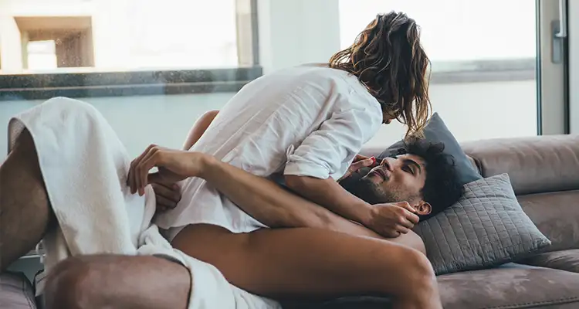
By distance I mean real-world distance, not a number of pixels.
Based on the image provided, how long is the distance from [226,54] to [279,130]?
136 centimetres

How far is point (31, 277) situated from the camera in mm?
2395

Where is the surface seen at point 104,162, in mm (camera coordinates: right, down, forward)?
(-377, 17, 1426)

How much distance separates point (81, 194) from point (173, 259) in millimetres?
226

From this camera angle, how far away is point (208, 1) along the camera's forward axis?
2.90 m

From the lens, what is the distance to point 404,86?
6.01 feet

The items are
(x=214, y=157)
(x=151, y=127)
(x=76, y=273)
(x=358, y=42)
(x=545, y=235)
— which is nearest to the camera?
(x=76, y=273)

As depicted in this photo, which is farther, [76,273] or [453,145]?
[453,145]

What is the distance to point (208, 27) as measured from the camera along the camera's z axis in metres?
2.91

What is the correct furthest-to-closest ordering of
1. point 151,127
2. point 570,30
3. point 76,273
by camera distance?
1. point 570,30
2. point 151,127
3. point 76,273

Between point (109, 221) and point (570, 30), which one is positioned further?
point (570, 30)

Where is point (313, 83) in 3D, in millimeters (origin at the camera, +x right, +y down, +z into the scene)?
(57, -172, 1698)

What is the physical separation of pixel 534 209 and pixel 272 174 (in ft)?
3.76

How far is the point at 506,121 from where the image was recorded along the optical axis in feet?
11.4

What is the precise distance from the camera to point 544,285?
1808mm

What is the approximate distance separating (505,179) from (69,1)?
1744mm

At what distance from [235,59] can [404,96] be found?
126cm

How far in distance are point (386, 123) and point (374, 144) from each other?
1.32m

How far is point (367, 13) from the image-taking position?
316 cm

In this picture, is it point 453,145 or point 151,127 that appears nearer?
point 453,145

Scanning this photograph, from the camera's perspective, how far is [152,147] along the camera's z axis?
1573 mm

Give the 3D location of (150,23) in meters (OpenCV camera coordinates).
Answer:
(-0.56, -0.53, 2.81)

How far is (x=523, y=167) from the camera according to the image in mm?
2484
